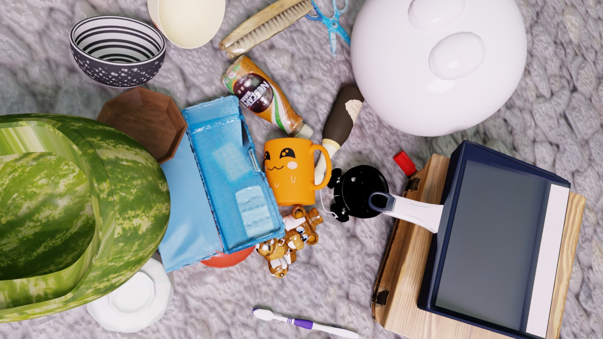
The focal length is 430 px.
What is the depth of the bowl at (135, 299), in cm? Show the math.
Endpoints: (100, 325), (170, 275)
Actual span: about 11.5 cm
Apparent span = sqrt((170 - 100)^2 + (325 - 275)^2) = 86 px
Depth = focal length * actual span / apparent span = 430 * 11.5 / 86 = 57.5 cm
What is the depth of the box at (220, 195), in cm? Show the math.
Endpoints: (185, 108), (230, 252)
Actual span: about 21.7 cm
Apparent span = sqrt((230 - 185)^2 + (252 - 108)^2) = 151 px
Depth = focal length * actual span / apparent span = 430 * 21.7 / 151 = 61.8 cm
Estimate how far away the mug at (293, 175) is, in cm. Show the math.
Endpoints: (264, 169), (332, 169)
Actual span: about 10.3 cm
Apparent span = 332 - 264 = 68 px
Depth = focal length * actual span / apparent span = 430 * 10.3 / 68 = 65.1 cm
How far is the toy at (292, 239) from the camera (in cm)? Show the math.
Endpoints: (319, 212), (268, 264)
Actual span: about 11.2 cm
Apparent span = sqrt((319 - 268)^2 + (264 - 212)^2) = 73 px
Depth = focal length * actual span / apparent span = 430 * 11.2 / 73 = 66.0 cm
